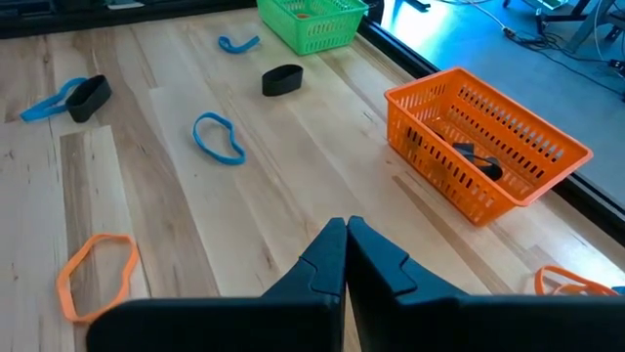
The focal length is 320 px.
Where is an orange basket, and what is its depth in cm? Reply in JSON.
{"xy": [488, 142], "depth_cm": 33.3}
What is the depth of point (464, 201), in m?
0.272
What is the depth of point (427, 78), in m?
0.320
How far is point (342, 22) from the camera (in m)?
0.425
